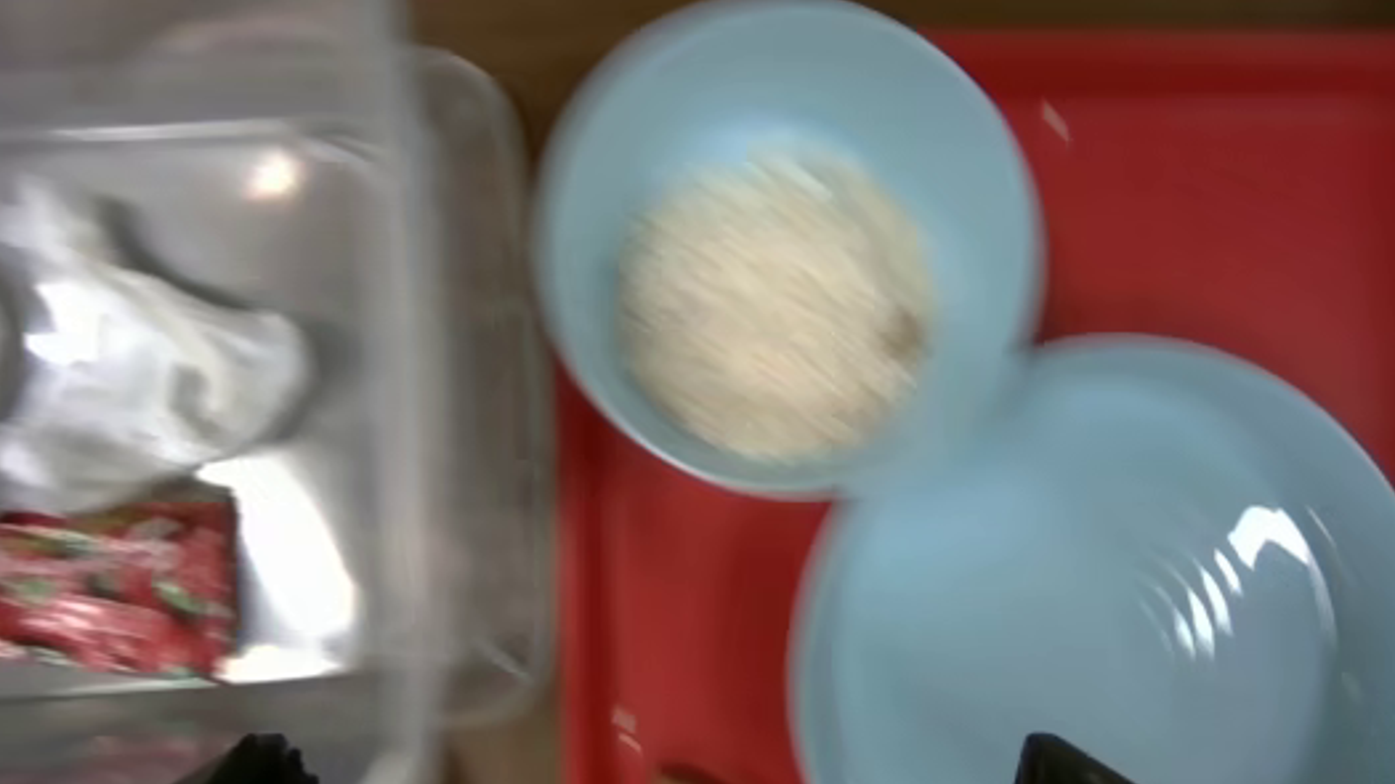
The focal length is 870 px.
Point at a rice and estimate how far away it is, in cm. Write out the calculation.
Location: (777, 288)
Edges: (626, 343), (927, 276)
Apparent span = sqrt((927 - 626)**2 + (343 - 276)**2) = 308 px
Real span ~ 8.6 cm
Distance from the camera = focal length * real span / apparent span = 870 * 8.6 / 308 = 24.3 cm
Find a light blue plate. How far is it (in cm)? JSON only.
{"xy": [1143, 591], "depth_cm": 25.7}
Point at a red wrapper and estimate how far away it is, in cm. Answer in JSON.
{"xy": [96, 591], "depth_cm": 23.3}
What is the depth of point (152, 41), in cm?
22.4
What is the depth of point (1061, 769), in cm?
8.4
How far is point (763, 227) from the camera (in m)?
0.243
